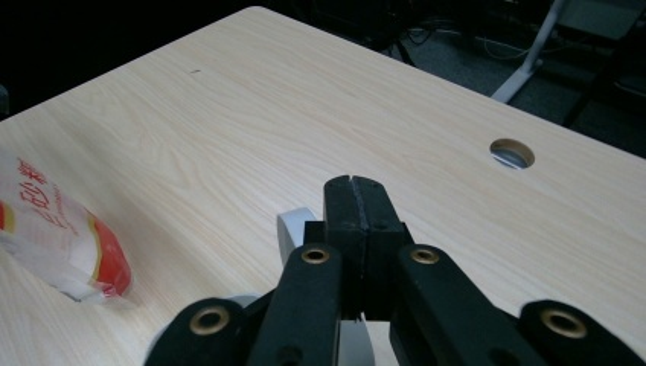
depth from camera for the spot at pixel [111, 281]
Answer in centimeters. Roughly is fine. -> 26
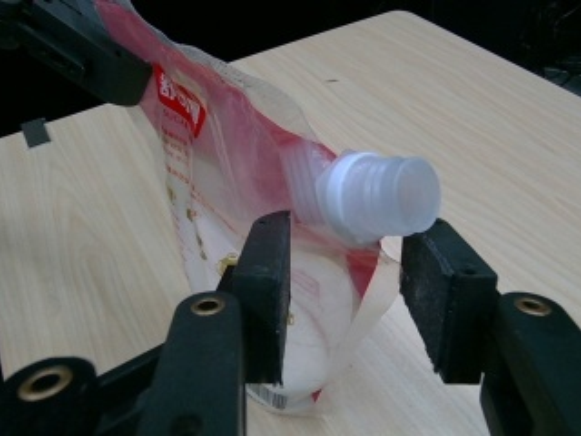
depth from camera for the spot at pixel [117, 313]
Answer in centimeters. Roughly is fine. -> 29
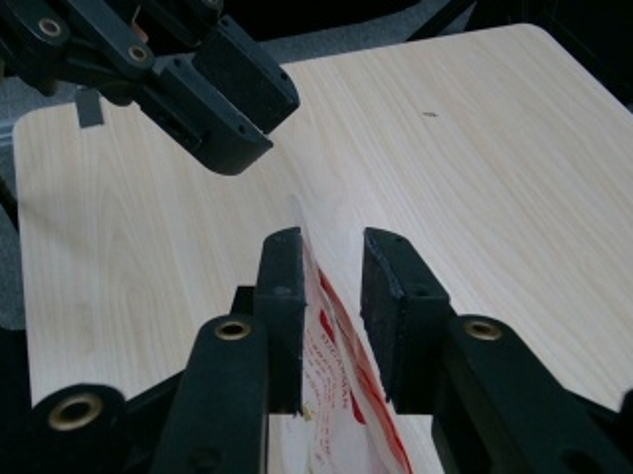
depth from camera for the spot at pixel [50, 301]
Answer in centimeters. Roughly is fine. -> 29
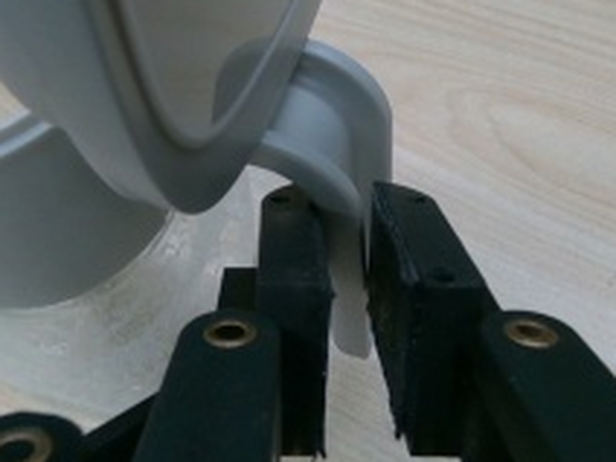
depth from camera for the spot at pixel [597, 94]
Answer in centimeters. Roughly is fine. -> 21
